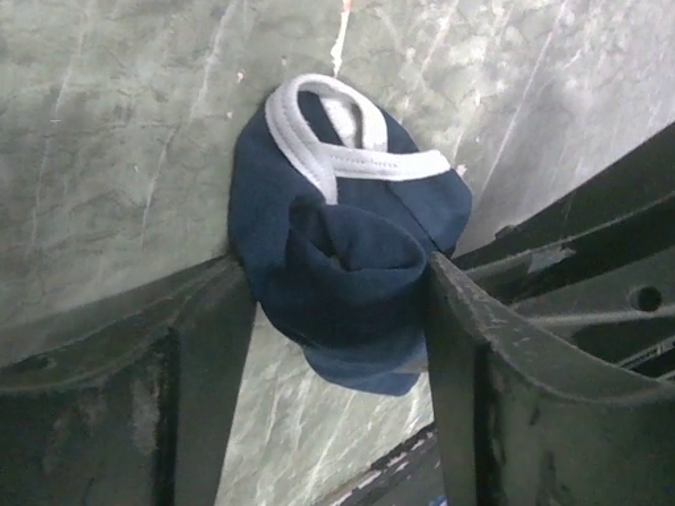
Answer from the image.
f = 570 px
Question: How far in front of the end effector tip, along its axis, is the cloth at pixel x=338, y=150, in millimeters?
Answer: 22 mm ahead.

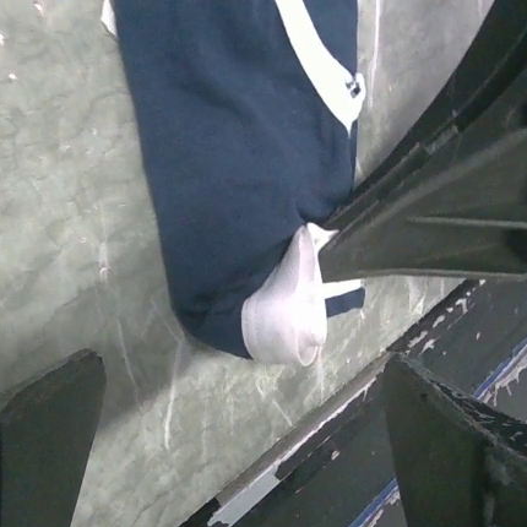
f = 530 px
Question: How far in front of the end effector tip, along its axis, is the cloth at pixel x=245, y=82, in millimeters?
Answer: 76 mm ahead.

